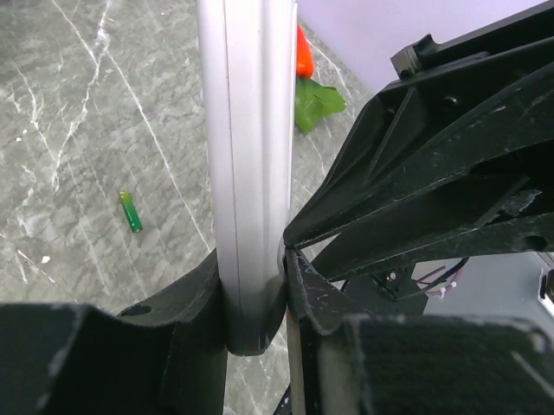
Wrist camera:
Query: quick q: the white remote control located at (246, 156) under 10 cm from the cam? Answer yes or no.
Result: Yes.
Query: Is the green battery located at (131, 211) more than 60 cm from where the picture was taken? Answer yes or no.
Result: No.
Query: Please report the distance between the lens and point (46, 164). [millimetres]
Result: Roughly 320 mm from the viewpoint.
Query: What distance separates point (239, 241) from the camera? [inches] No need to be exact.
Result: About 4 in.
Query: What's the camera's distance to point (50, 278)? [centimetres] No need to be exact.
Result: Estimated at 29 cm.
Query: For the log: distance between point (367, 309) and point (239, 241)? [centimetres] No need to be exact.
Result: It's about 39 cm.
